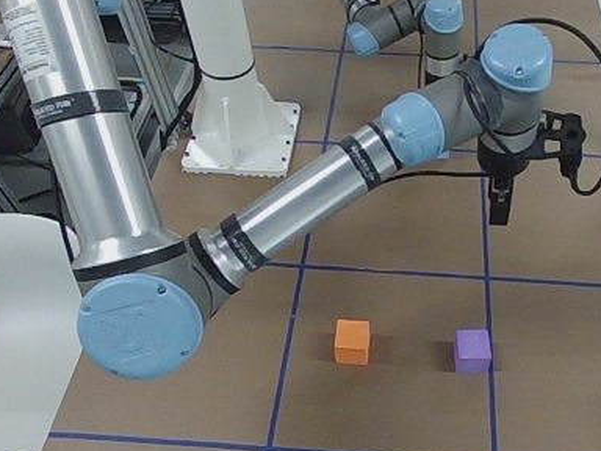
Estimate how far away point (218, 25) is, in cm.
117.3
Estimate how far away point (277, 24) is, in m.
1.78
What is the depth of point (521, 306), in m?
1.19
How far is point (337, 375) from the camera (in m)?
1.10
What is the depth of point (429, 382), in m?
1.09
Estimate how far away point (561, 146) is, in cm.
73.9
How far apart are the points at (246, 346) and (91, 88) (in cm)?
65.5
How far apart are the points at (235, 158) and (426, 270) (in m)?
0.55
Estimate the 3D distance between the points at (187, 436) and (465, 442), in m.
0.50
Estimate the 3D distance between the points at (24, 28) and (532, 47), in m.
0.49
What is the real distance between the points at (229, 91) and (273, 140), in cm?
18.2
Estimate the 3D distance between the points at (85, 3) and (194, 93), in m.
0.86
